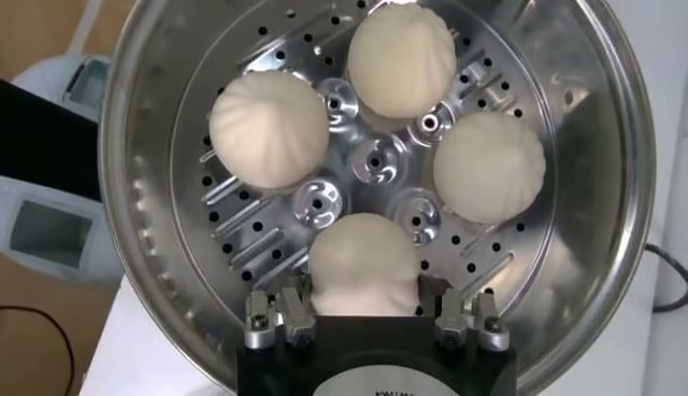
**Depth-wise, which is further back, the surface at 66,335 or the surface at 358,197?**
surface at 66,335

**how far away is the surface at 358,197 from the surface at 66,335
(in cm) Number only.**
121.8

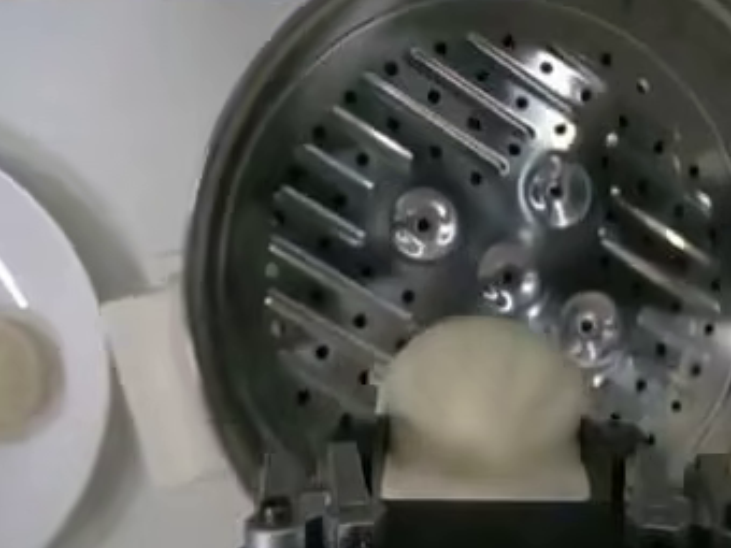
**Depth-wise, which is further back, the surface at 725,276 or the surface at 183,16?**
surface at 183,16

**how far away is the surface at 190,525 from the surface at 7,336
(in cm) Number only.**
16.9

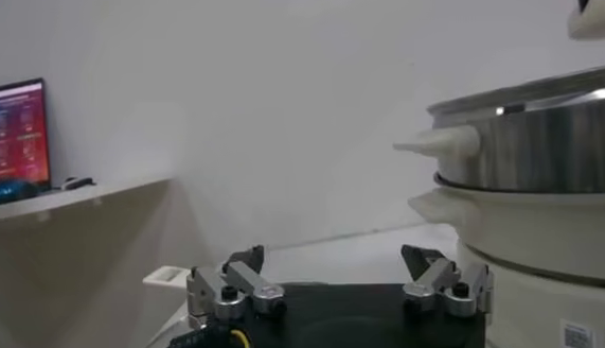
**Depth-wise, which is further back, the surface at 599,2 or the surface at 464,192?**
surface at 599,2

**how far away is the surface at 464,192 from the surface at 205,120
(in cm) Number only.**
61.7

